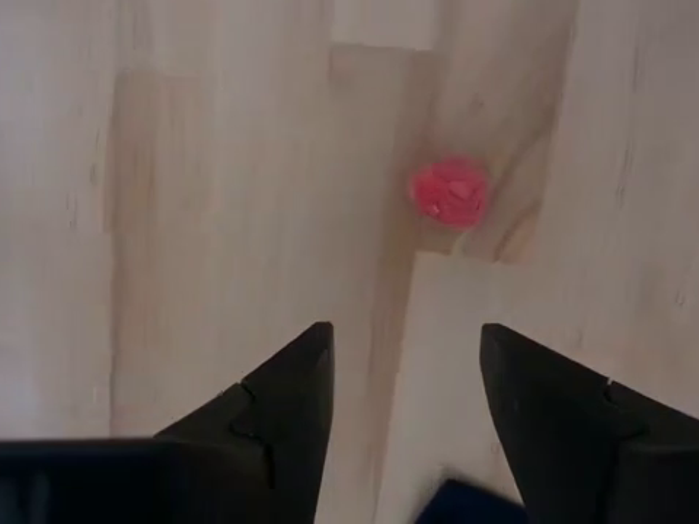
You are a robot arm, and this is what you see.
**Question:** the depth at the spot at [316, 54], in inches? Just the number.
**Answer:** 7.6

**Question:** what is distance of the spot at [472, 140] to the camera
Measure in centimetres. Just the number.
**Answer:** 18.8

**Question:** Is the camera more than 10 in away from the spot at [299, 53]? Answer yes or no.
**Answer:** No.

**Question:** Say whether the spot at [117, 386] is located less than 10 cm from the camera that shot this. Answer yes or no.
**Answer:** No.

